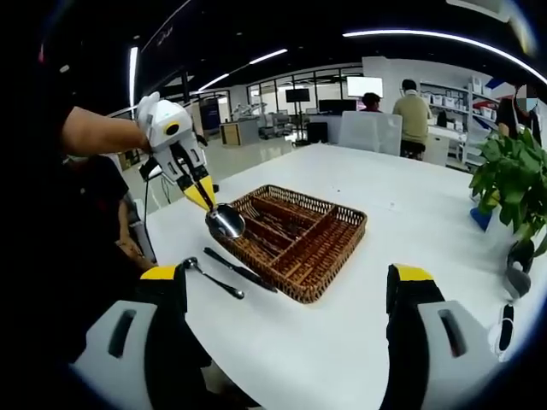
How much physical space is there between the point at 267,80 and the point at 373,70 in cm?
355.2

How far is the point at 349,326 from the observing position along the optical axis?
0.212 m

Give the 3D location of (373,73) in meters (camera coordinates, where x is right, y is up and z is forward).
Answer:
(2.537, 3.249, 3.819)

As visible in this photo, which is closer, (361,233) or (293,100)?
(361,233)

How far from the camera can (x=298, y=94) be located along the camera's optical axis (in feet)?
12.803

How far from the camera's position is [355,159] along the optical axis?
3.027 ft

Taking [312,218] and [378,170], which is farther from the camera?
[378,170]

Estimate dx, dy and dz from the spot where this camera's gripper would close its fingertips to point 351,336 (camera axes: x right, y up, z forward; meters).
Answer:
(0.094, -0.170, 0.067)

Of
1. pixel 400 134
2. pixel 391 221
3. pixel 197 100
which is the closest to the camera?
pixel 391 221

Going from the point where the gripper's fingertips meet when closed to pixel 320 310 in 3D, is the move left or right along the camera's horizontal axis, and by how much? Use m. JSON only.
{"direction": "right", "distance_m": 0.051}

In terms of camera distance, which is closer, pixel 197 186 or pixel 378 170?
pixel 197 186

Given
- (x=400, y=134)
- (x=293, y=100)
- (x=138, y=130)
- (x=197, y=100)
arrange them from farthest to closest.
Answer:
(x=197, y=100) > (x=293, y=100) > (x=400, y=134) > (x=138, y=130)

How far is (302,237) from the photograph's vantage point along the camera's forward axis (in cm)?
36.7

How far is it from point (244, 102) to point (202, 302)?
6.825 metres

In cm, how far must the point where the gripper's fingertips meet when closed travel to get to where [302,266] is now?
23.9

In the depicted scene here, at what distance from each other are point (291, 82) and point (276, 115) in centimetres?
135.9

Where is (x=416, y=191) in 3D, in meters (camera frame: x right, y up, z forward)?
(0.501, -0.006, 0.545)

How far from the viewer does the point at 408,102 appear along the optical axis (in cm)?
156.6

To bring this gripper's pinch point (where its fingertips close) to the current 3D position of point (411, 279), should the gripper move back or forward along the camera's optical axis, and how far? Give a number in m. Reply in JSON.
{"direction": "back", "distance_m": 0.058}

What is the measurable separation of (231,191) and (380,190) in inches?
22.56

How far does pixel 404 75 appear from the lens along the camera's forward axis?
10.608 feet

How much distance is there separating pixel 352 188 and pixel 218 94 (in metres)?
6.644

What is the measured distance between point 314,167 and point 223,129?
5.186 metres

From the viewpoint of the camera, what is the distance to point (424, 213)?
42.5 cm

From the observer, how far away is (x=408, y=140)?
5.797ft

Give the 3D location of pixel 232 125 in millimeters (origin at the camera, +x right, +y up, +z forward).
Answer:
(-1488, 1885, 4941)

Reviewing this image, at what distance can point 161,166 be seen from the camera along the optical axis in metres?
0.240
